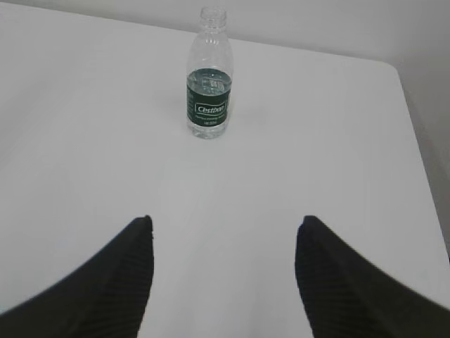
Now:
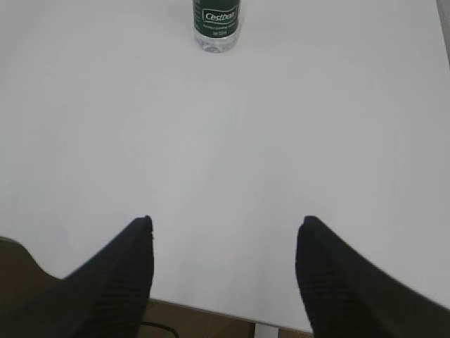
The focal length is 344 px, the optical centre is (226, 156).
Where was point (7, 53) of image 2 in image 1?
[8, 137]
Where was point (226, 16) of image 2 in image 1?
[216, 109]
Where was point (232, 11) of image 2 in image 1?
[222, 105]
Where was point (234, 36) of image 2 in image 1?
[223, 126]
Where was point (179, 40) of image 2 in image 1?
[173, 127]
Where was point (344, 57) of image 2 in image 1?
[324, 145]
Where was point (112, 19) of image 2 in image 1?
[111, 107]
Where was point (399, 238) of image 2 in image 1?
hidden
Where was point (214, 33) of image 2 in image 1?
[205, 123]
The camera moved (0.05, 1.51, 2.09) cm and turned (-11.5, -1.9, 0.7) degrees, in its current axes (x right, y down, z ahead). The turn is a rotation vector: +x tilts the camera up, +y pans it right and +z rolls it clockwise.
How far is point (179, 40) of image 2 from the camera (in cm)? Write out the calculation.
Match in image 1: (173, 127)
Lens distortion: small
Without the rotation = (173, 127) rotated by (11.5, 1.9, -0.7) degrees = (182, 56)
Parallax in y = 56 - 40 = 16 px
Pixels from centre = 56 - 156 = -100 px
Depth = (focal length * move down - pixels from centre * move ahead) / parallax = (344 * 1.51 - (-100) * 2.09) / 16 = (519.44 - (-209)) / 16 = 728.44 / 16 = 45.5 cm
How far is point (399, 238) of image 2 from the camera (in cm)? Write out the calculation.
Match in image 1: hidden, so can't triangulate
Depth ≈ 33.6 cm
